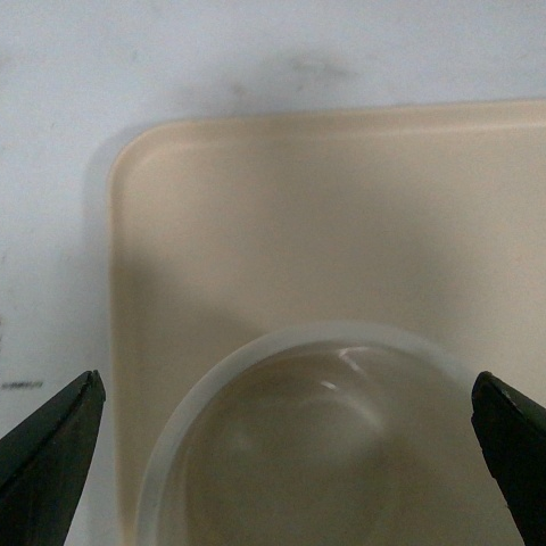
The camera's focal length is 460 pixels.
Straight-line distance, gripper fingertips to the plate located at (329,228) in inches? Round it.

4

